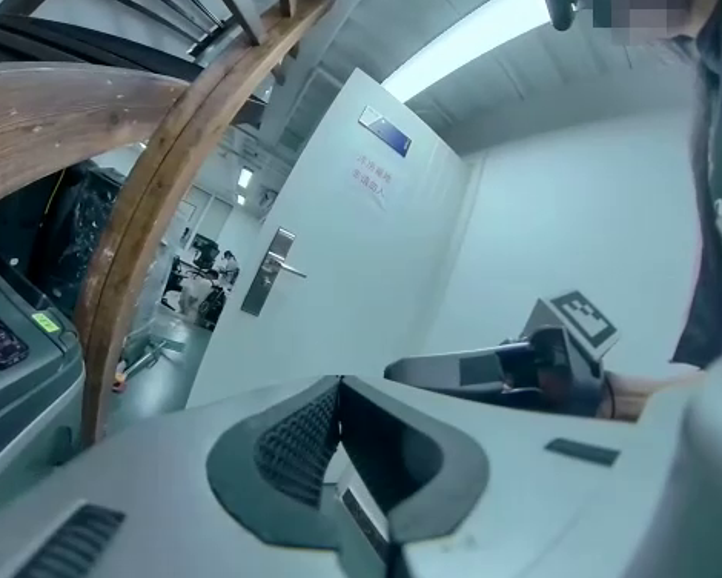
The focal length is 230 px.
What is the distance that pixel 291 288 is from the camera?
865mm

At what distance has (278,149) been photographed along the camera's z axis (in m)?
2.561

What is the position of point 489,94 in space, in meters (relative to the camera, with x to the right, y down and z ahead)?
(0.892, -1.243, 1.135)

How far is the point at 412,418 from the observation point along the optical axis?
0.073m

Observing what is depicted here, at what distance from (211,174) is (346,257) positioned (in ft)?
12.831

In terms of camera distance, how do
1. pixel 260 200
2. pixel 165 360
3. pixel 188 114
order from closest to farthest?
pixel 188 114, pixel 165 360, pixel 260 200

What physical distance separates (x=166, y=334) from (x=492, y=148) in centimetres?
306.3

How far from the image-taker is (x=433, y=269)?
3.942 ft

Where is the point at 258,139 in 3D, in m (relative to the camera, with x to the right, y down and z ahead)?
(-1.270, -1.882, 2.377)

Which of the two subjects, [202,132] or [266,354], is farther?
[266,354]

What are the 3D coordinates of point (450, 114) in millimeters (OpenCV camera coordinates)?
(712, -1282, 1417)

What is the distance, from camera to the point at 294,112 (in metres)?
1.966

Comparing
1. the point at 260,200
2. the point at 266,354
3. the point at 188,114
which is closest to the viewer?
the point at 188,114

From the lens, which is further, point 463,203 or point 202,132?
point 463,203

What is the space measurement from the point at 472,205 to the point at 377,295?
744 millimetres

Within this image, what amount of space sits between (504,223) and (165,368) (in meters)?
2.353

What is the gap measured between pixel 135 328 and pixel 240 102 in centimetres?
131.1

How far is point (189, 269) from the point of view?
140.58 inches

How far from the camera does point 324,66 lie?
1281 millimetres

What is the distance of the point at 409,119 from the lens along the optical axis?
39.25 inches

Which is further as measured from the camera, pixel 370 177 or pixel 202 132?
pixel 370 177

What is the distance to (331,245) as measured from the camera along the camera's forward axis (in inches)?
35.92

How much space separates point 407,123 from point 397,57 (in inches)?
28.25
